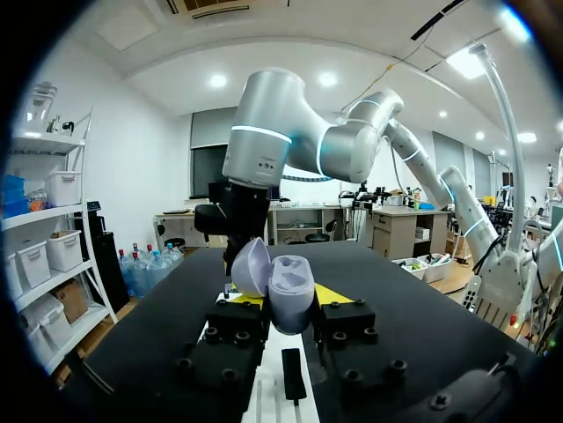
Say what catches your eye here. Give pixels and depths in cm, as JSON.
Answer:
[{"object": "open case", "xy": [289, 295], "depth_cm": 9.2}]

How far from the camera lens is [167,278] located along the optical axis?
41.3cm

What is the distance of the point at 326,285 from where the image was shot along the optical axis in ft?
1.333

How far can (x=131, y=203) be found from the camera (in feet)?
5.432

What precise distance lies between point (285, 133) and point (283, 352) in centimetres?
28.4

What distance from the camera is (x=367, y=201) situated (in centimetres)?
206.8

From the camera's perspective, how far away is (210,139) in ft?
9.263

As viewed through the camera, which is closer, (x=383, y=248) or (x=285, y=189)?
(x=383, y=248)

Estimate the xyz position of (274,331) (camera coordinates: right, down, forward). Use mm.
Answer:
(-24, 183, 249)

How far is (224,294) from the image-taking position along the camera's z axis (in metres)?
0.341

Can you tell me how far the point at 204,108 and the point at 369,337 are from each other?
347.1 centimetres

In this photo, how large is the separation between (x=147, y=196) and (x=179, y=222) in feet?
2.732

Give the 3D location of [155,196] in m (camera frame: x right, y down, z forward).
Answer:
(-1.963, -0.266, 2.172)

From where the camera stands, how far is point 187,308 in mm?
296

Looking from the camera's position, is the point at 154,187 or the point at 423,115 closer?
the point at 154,187

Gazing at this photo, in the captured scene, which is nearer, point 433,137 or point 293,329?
point 293,329

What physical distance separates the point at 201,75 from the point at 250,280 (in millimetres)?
2584

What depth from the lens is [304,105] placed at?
10.05 inches
